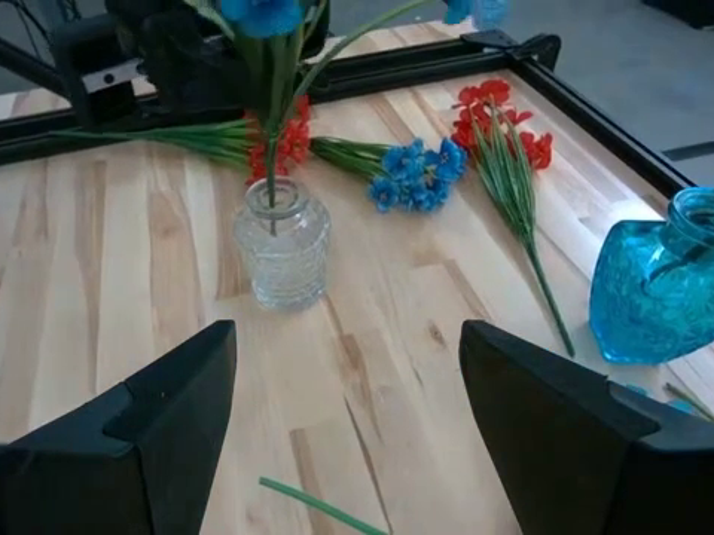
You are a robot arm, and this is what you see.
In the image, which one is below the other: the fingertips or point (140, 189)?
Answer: the fingertips
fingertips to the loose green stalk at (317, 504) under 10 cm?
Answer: nope
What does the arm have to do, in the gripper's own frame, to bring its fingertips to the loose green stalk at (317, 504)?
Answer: 0.9 cm left, 18.6 cm down, 12.7 cm forward
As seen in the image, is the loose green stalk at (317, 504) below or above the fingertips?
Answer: below
